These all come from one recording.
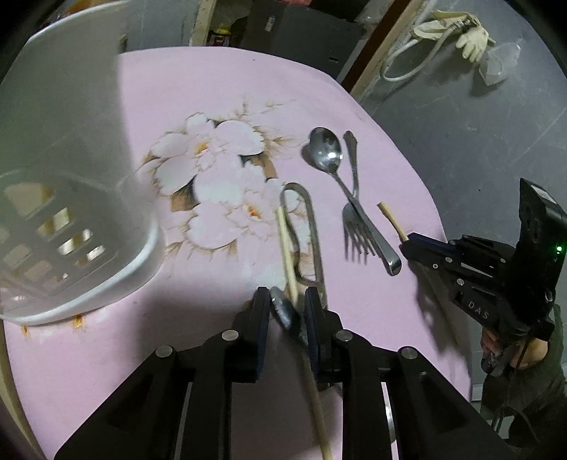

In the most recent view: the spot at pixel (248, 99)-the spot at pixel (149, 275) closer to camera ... the spot at pixel (149, 275)
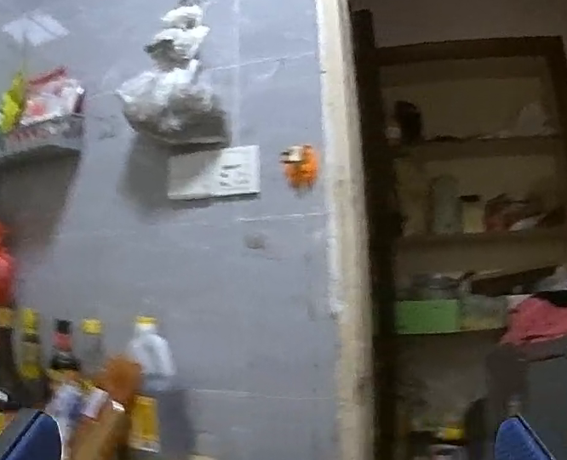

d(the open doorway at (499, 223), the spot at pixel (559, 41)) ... 0.854 metres
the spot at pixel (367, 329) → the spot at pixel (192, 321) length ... 0.310 metres
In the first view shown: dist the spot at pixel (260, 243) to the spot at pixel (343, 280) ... 0.067 metres
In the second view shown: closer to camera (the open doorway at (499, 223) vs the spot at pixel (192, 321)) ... the spot at pixel (192, 321)
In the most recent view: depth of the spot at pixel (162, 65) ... 0.925 metres
